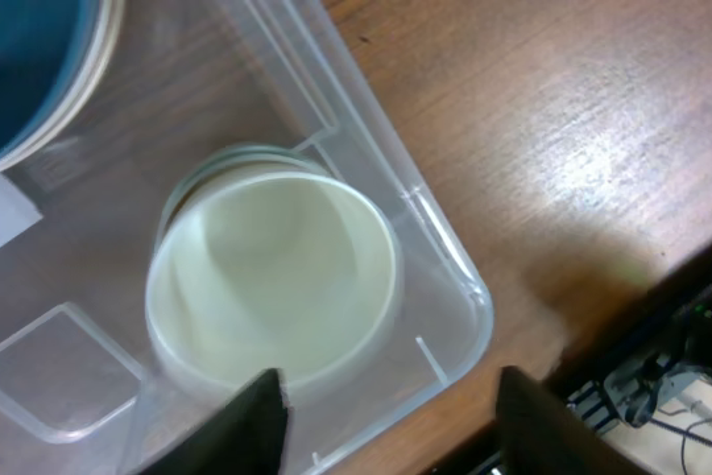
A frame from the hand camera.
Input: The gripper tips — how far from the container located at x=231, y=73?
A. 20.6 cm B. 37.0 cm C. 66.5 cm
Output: A
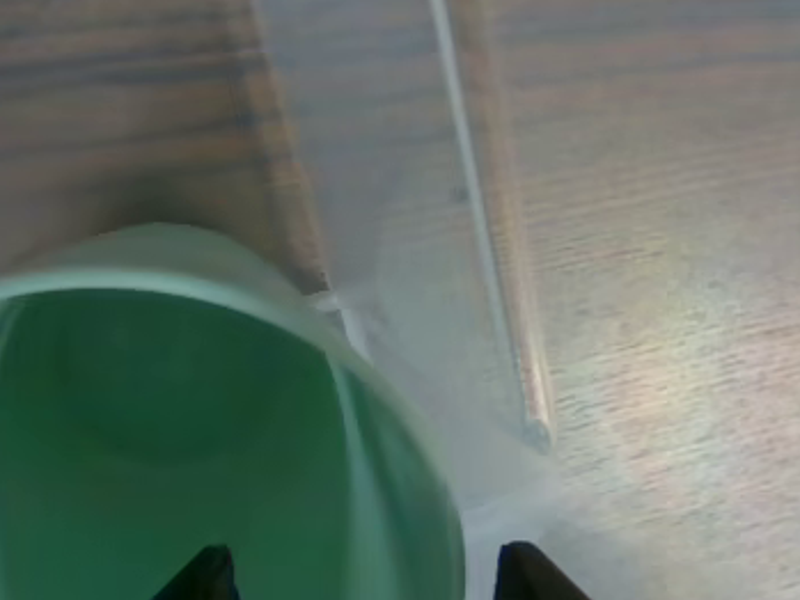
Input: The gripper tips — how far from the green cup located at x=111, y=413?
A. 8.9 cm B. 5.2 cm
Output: A
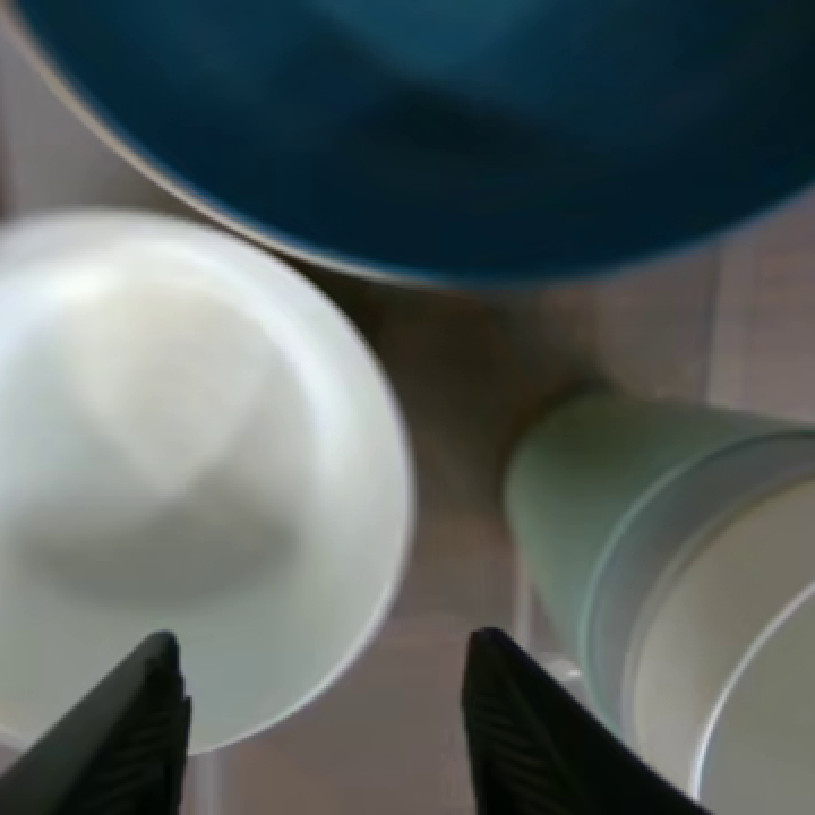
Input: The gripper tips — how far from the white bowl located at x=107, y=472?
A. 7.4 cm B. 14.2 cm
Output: B
